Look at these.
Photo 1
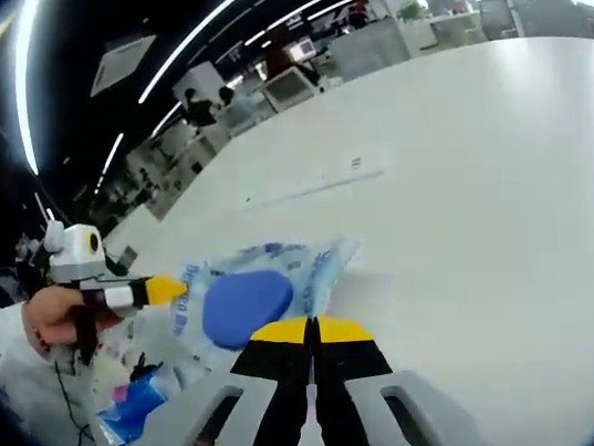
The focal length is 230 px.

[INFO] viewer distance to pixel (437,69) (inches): 16
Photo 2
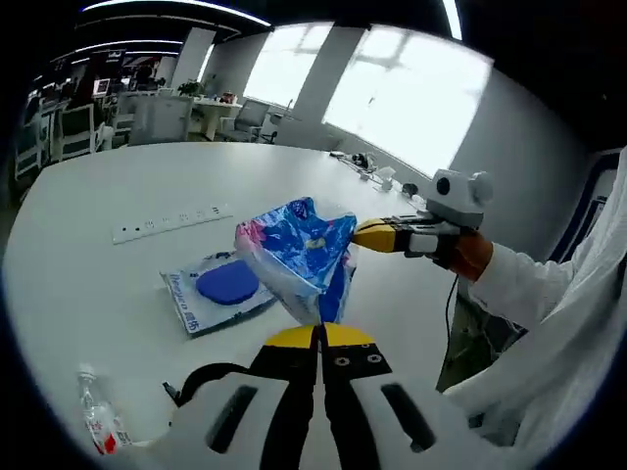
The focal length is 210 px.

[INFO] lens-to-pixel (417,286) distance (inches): 20
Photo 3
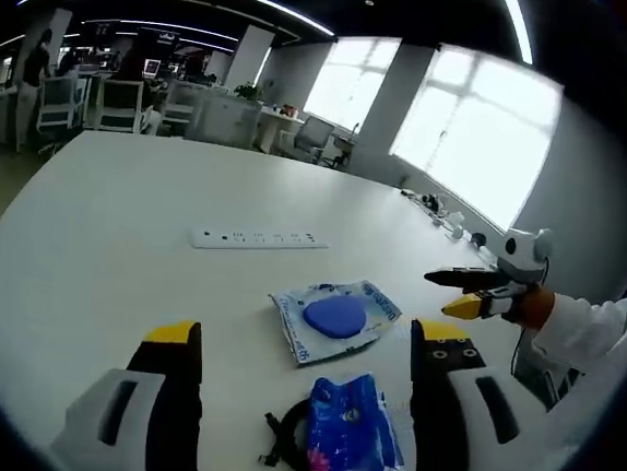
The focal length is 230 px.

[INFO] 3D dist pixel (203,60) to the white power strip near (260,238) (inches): 249
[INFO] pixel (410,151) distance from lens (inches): 98
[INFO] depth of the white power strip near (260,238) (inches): 17
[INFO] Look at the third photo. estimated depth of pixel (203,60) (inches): 161
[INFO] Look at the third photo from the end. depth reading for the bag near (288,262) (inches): 7
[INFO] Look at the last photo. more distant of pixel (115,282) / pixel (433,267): pixel (433,267)
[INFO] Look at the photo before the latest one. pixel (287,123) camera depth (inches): 65
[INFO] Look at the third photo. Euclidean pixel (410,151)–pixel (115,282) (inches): 114
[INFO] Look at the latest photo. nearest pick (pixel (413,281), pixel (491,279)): pixel (491,279)
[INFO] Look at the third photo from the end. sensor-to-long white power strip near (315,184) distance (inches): 12
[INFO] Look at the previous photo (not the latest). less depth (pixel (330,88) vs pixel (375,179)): pixel (375,179)
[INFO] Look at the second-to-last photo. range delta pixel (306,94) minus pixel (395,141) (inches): 19
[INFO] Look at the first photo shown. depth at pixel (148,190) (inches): 177
